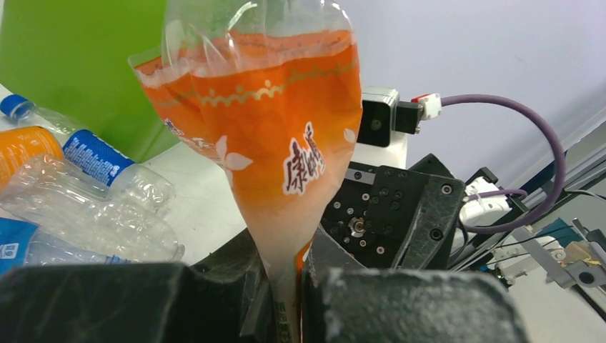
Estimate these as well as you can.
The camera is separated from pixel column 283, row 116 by 6.8 centimetres.
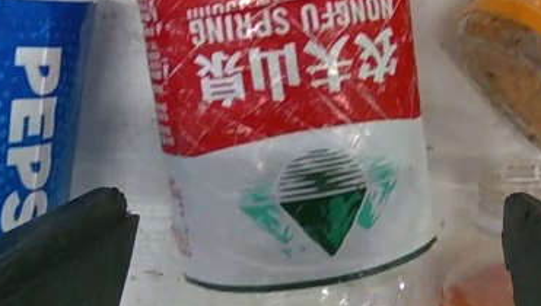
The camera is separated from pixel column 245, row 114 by 15.1 centimetres.
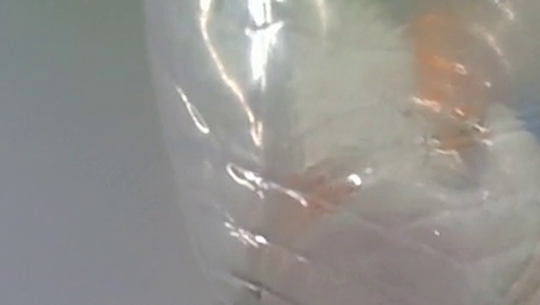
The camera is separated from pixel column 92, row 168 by 71.3 centimetres.
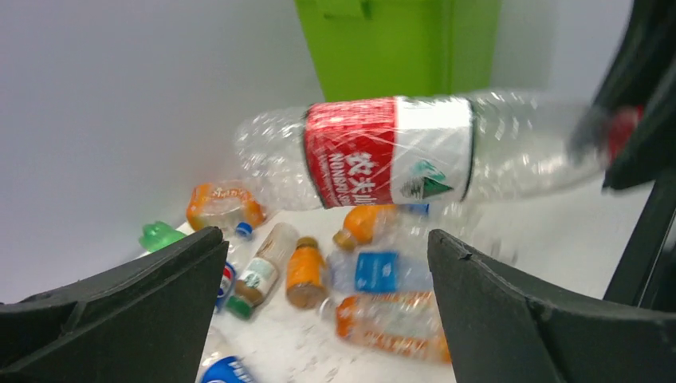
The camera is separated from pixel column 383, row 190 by 18.0 centimetres.
